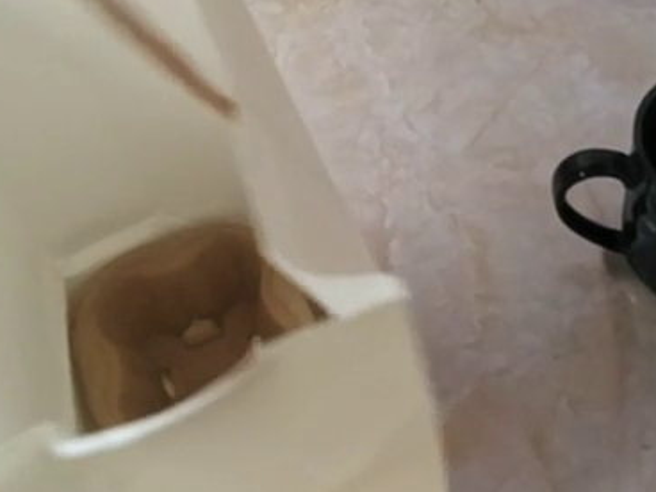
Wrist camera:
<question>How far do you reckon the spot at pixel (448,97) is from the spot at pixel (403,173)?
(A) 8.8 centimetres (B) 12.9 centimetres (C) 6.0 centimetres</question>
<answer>(C) 6.0 centimetres</answer>
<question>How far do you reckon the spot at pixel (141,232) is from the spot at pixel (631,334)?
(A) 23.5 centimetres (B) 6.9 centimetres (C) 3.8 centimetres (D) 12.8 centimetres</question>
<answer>(A) 23.5 centimetres</answer>
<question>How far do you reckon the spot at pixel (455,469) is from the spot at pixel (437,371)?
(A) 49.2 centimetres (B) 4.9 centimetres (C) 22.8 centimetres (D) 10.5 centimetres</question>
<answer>(B) 4.9 centimetres</answer>
